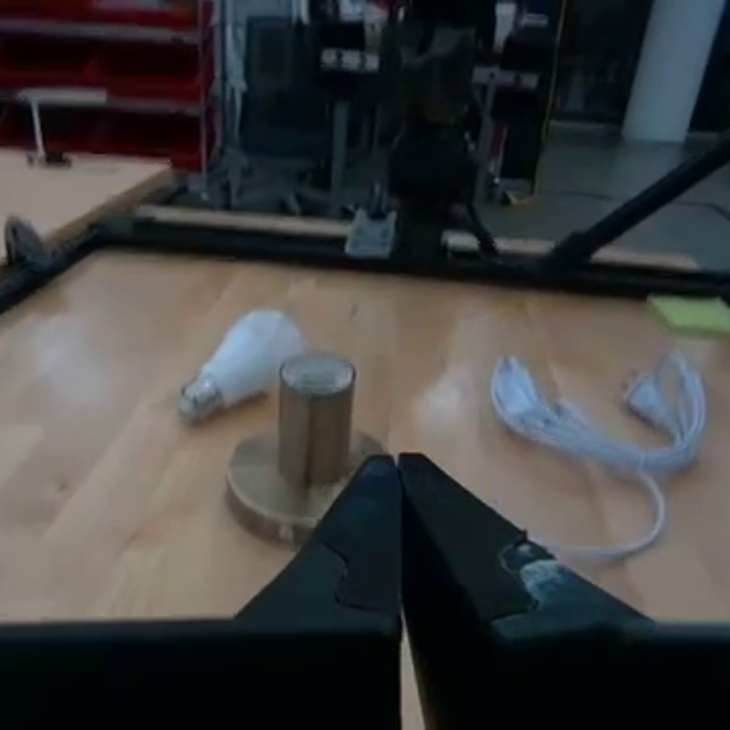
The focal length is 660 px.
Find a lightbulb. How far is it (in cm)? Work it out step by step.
Position in the image: (262, 341)
Edge pixels: (184, 418), (289, 318)
Apparent size = √((289 - 184)² + (418 - 318)²) = 145 px
Real size ≈ 10.0 cm
Depth = focal length × real size / apparent size = 660 × 10.0 / 145 = 45.5 cm
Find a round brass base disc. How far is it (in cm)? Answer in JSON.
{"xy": [280, 507], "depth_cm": 35.0}
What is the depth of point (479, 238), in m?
0.731
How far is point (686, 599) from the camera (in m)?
0.331
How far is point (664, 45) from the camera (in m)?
5.004
